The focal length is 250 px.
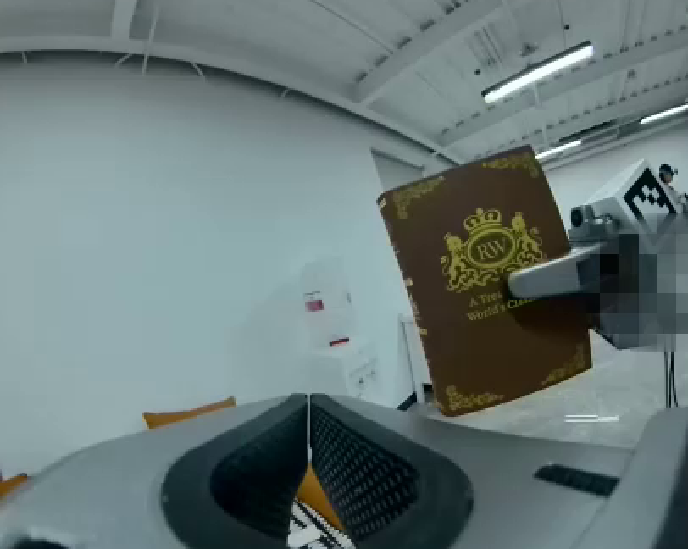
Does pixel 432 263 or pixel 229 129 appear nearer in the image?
pixel 432 263

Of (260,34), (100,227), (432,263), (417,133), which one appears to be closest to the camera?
(432,263)

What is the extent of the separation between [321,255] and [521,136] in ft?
14.475

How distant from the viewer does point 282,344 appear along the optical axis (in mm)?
1328

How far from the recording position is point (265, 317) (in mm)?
1290

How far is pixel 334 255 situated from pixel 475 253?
4.968 ft

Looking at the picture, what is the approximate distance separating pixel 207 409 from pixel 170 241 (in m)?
0.787

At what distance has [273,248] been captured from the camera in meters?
1.407

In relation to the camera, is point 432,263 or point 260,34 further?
point 260,34

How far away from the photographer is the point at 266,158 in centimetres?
149.5

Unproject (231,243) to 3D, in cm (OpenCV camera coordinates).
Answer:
(-58.2, -16.5, 123.6)

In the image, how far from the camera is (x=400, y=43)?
1622mm

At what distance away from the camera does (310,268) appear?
135.4 centimetres

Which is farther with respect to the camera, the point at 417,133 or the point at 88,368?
the point at 417,133

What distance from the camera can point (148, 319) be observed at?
2.941ft

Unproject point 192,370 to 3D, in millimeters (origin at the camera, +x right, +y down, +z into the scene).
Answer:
(-670, 440, 984)

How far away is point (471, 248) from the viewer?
0.754ft

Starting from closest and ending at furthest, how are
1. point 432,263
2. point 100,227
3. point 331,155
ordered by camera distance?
point 432,263 → point 100,227 → point 331,155

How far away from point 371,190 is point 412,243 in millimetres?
2103

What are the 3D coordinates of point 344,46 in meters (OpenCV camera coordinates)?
(0.064, -1.727, 1.563)

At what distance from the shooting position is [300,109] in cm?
181.6

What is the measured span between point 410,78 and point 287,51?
4.013ft

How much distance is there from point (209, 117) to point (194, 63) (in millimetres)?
403
